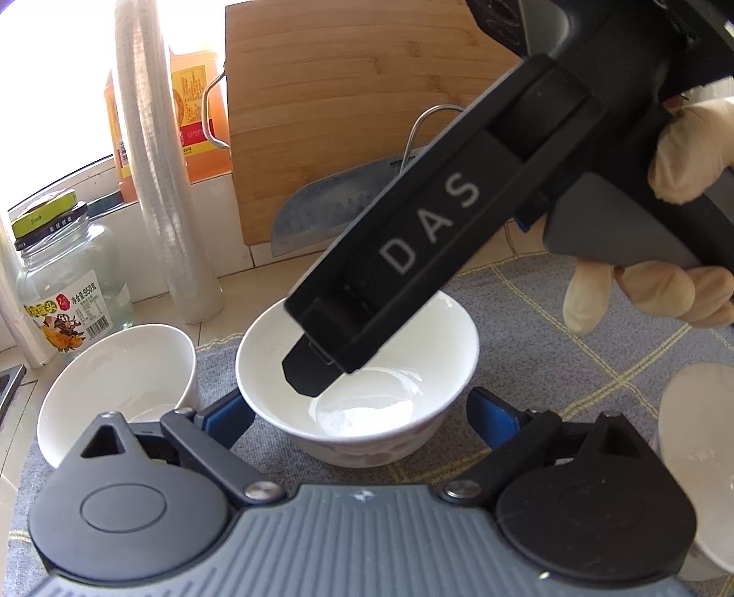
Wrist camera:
Question: Can you tell how much farther the camera is from the spot at [155, 209] than from the spot at [274, 368]? Answer in inches. Return JSON.
Answer: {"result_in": 2.3}

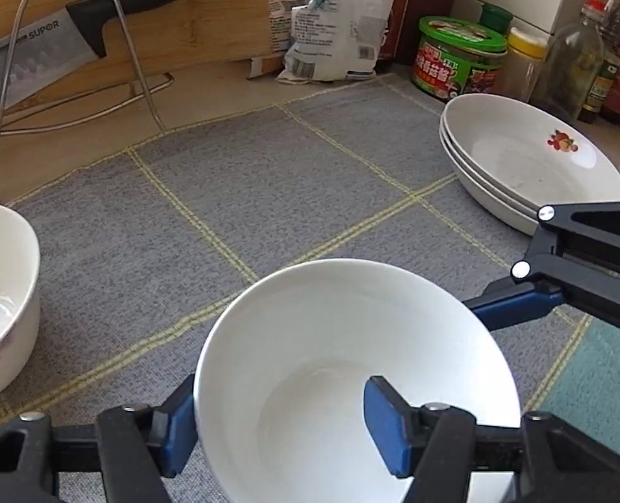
Question: Can you tell how much farther the camera is from the grey mat @ [230, 179] than from the plain bowl @ [350, 355]? Answer in inches. Return JSON.
Answer: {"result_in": 5.8}

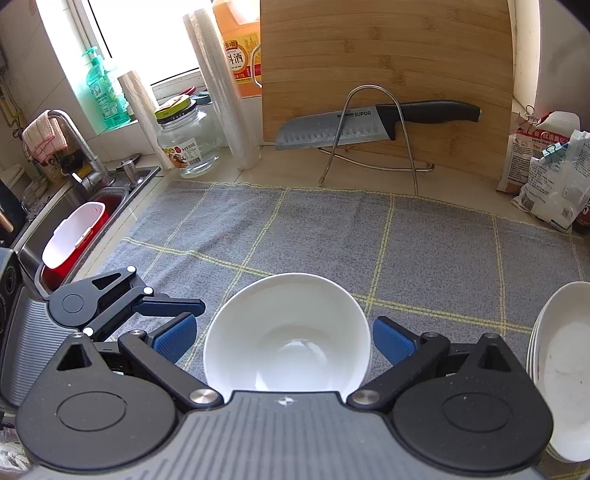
Question: Can you tell how much farther the camera is from the grey checked mat @ [332, 229] than from the top white bowl @ [288, 333]? Answer in inches. Return JSON.
Answer: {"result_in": 4.6}

